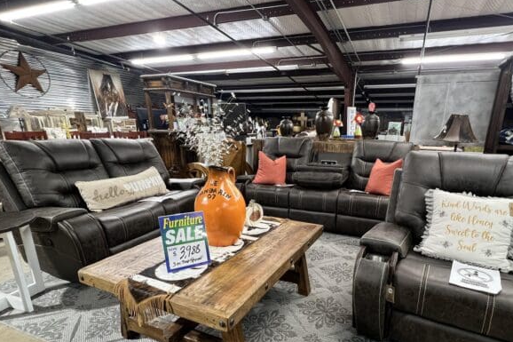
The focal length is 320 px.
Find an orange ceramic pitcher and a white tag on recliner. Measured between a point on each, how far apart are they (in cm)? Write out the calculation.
Orange ceramic pitcher: at (221, 206), depth ≈ 151.0 cm
White tag on recliner: at (475, 278), depth ≈ 138.8 cm
Difference in the image plane ≈ 116.7 cm
Depth difference = 151.0 − 138.8 = 12.2 cm
Straight-line distance = √(difference in the image plane² + depth difference²) = √(116.7² + 12.2²) = 117.3 cm
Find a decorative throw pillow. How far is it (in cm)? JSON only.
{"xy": [473, 228], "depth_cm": 154.8}
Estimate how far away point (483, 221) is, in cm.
154.1
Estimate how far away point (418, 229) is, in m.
1.743
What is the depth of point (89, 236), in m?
1.845
